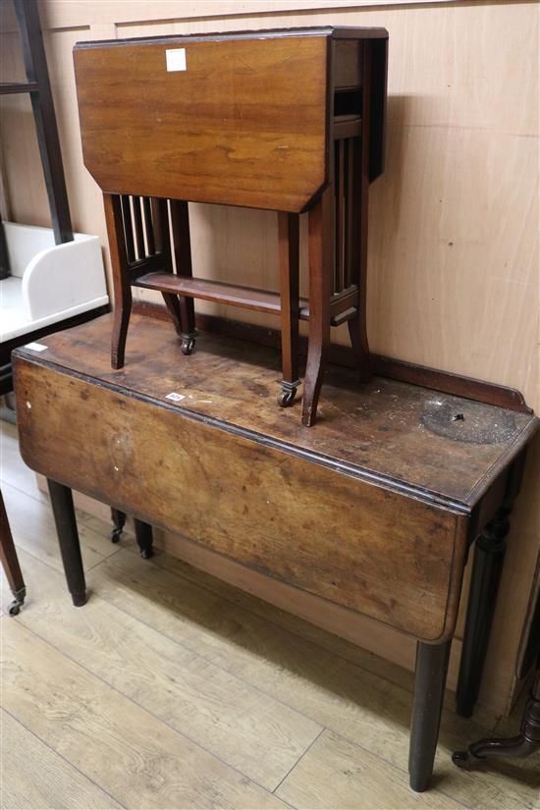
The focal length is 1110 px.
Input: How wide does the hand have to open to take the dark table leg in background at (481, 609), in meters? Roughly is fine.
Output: 0.06 m
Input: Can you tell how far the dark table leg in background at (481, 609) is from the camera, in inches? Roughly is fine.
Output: 101 in
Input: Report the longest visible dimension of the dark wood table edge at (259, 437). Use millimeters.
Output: 978 mm
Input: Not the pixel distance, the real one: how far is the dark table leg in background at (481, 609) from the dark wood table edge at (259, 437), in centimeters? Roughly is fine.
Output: 69 cm
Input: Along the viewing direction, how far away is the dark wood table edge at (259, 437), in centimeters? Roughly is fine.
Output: 234 cm
